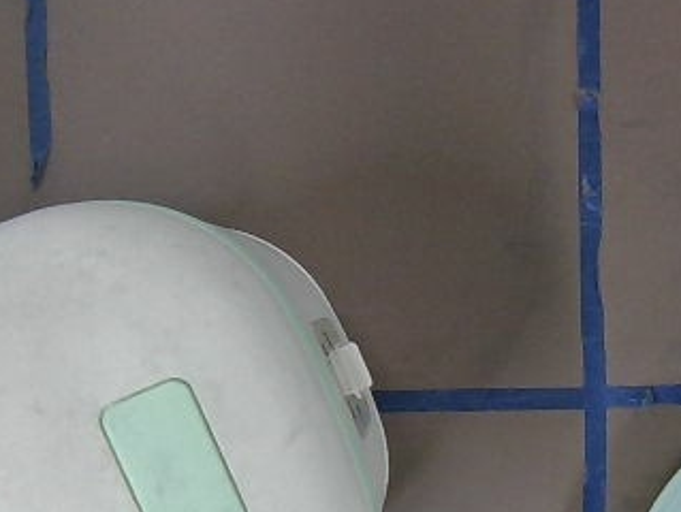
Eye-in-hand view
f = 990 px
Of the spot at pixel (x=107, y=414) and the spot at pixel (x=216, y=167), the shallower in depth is the spot at pixel (x=107, y=414).
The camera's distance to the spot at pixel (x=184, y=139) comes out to 456 millimetres.
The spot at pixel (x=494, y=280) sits 438 millimetres from the camera.
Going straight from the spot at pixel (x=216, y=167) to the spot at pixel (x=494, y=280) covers 134 millimetres.
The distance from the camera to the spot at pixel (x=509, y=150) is 438 millimetres.
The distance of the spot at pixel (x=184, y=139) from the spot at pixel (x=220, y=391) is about 213 millimetres.
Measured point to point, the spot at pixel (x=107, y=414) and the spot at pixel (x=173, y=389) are 19 millimetres apart.
